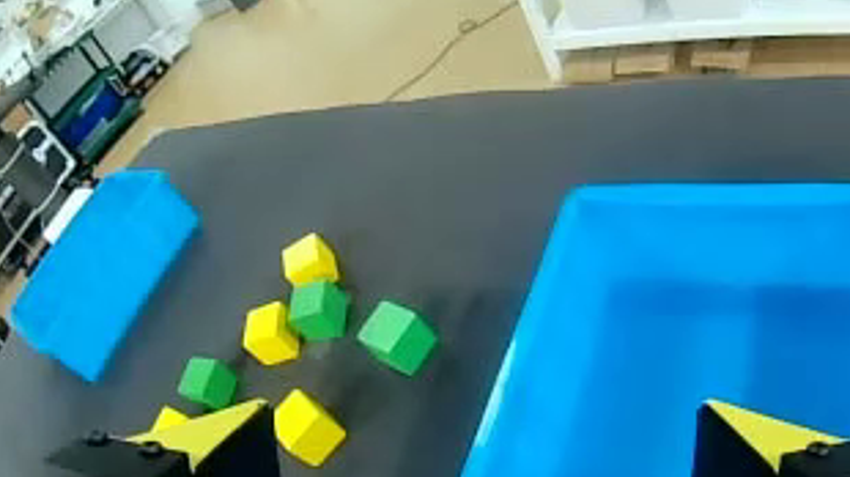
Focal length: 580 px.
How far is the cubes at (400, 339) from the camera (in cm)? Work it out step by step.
Real size ≈ 4.5 cm
Edges: (367, 317), (429, 358)
Apparent size = √((429 − 367)² + (358 − 317)²) = 74 px
Depth = focal length × real size ÷ apparent size = 580 × 4.5 ÷ 74 = 35.3 cm
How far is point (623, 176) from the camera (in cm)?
39.3
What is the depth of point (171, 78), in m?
3.721
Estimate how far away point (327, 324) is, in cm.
37.7
